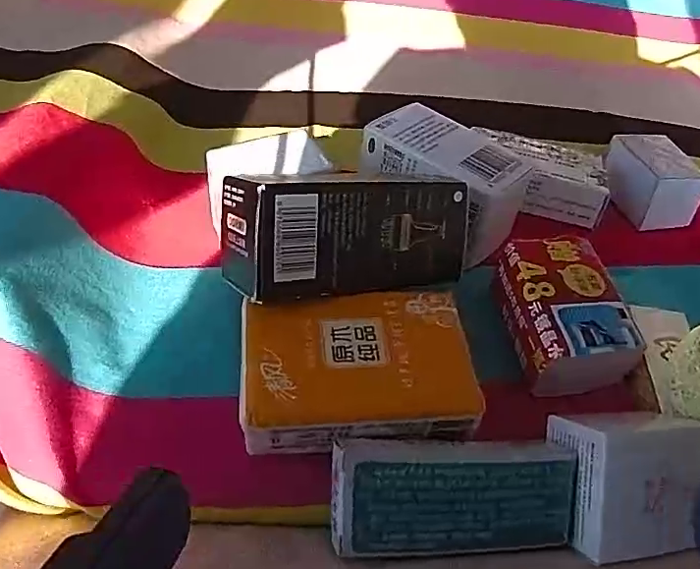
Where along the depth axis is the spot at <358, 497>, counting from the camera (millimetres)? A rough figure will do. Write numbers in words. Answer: One hundred fifty-five millimetres
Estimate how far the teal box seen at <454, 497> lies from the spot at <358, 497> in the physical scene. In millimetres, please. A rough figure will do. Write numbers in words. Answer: Twenty-six millimetres
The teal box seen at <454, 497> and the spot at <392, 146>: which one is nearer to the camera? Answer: The teal box seen at <454, 497>
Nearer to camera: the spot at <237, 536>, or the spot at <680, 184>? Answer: The spot at <237, 536>
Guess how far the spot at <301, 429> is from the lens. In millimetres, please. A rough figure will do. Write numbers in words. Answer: One hundred seventy-five millimetres
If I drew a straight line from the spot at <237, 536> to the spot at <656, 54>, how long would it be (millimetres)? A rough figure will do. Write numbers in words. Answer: Four hundred ninety-seven millimetres
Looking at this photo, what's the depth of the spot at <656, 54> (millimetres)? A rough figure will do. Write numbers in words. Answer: Four hundred fifty-three millimetres
